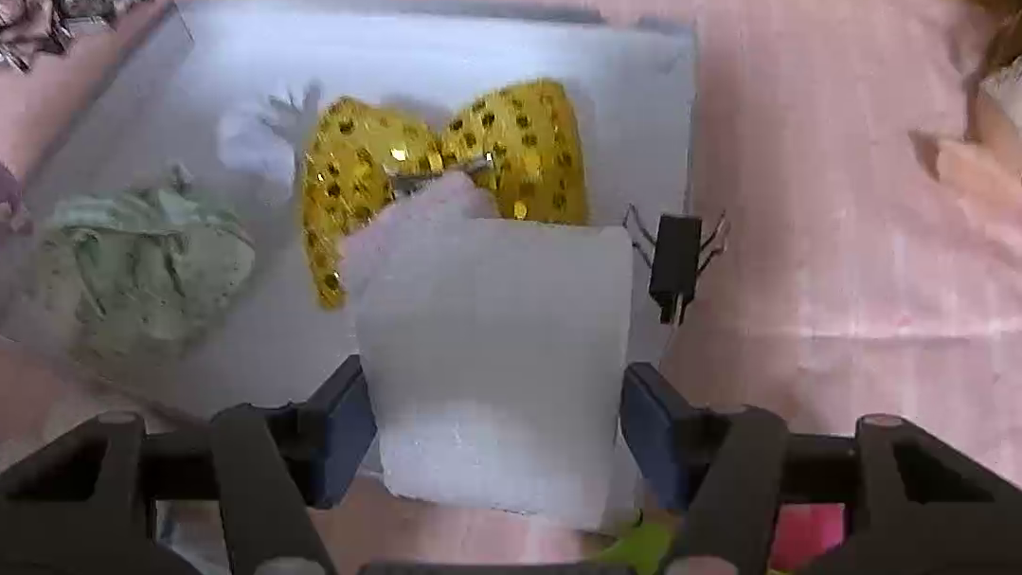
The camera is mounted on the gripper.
**Suppose a depth sensor's output is colored so far things are bright and near things are dark. Which of the yellow sequined bow or the white foam block near <493, 328> shows up darker?**
the white foam block

**Scanning the photo from its right edge to its left, does the centre come before or after the green cloth near <152, 263>?**
before

**If the robot collected items in top-down order as shown in the photo, which of the yellow sequined bow or the white foam block near <493, 328> would be collected later?**
the white foam block

**If they were exactly equal in size, which would fill more of the frame: the yellow sequined bow or the white foam block near <493, 328>?**
the white foam block

